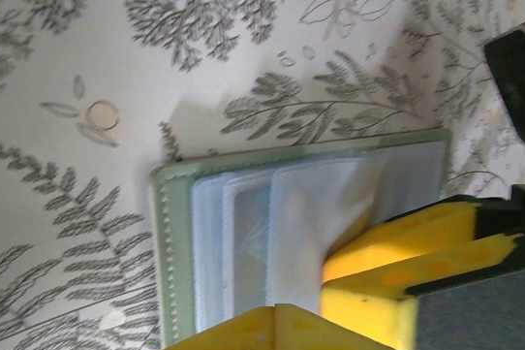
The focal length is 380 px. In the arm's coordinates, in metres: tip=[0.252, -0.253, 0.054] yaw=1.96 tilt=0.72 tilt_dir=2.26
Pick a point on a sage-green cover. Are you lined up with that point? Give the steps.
Sage-green cover: at (171, 180)
Going straight down, the gripper lands at: (203, 273)
Error right in the image: about -0.006 m
Error up in the image: about 0.032 m
Image right, in the arm's axes = (cos(yaw), sin(yaw)) = (cos(1.96), sin(1.96)) = (-0.379, 0.925)
Image up, in the arm's axes = (-sin(yaw), cos(yaw)) = (-0.925, -0.379)
Move = error right * image right + error up * image up = -0.006 * (-0.379, 0.925) + 0.032 * (-0.925, -0.379) = (-0.027, -0.018) m
Target = tip + move = (0.252, -0.253) + (-0.027, -0.018) = (0.225, -0.271) m
Length of the move = sqrt((-0.027)^2 + (-0.018)^2) = 0.032 m
Lined up (within 0.02 m)? 0.032 >= 0.02, so no
